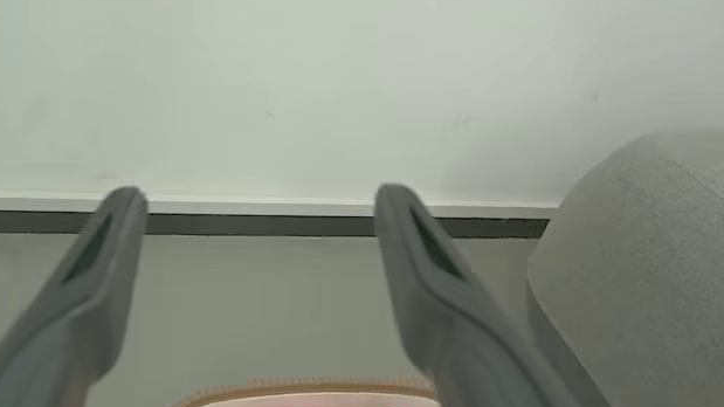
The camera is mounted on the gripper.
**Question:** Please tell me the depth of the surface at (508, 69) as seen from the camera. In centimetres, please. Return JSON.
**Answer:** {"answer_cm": 81.4}

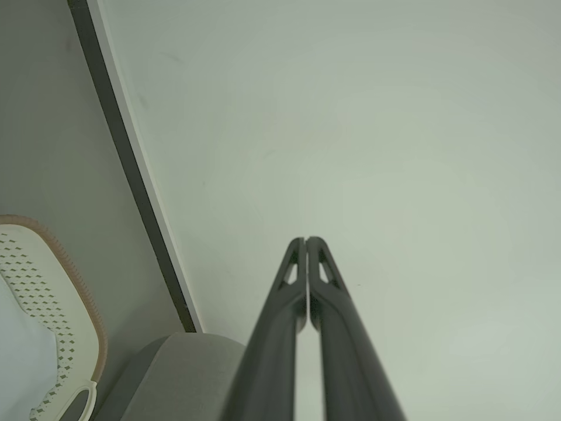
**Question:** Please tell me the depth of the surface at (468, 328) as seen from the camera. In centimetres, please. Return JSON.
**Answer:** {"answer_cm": 85.6}

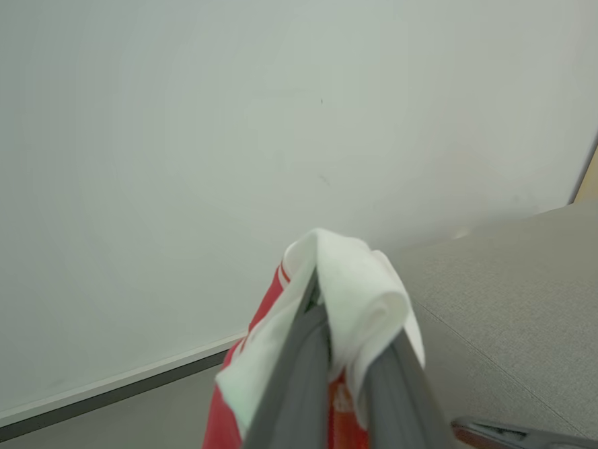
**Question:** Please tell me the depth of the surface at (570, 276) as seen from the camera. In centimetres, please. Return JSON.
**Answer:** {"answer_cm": 52.5}

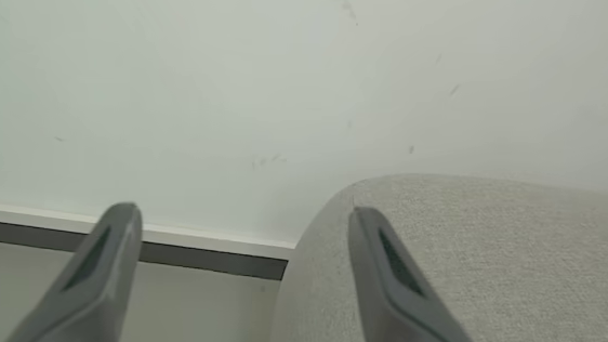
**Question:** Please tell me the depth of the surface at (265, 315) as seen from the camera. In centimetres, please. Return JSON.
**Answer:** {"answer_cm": 76.2}

